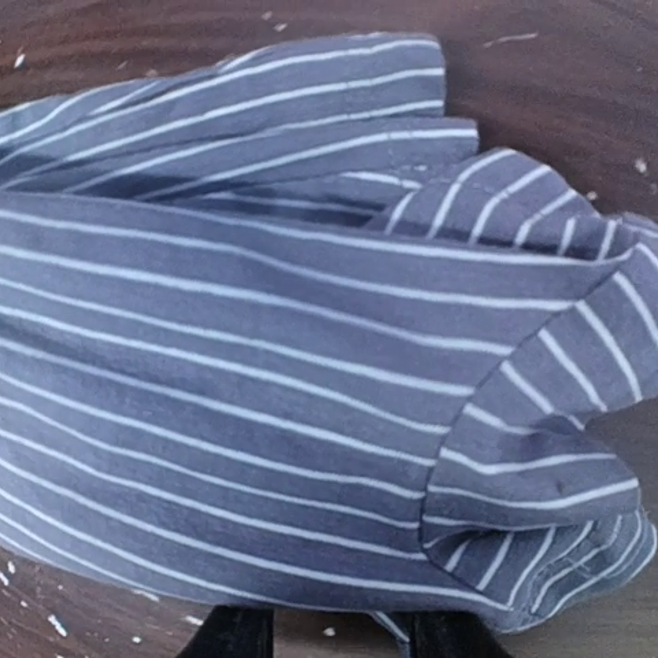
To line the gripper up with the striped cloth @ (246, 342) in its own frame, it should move 2 centimetres to the left and 5 centimetres up.
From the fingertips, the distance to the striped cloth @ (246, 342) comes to 6 centimetres.
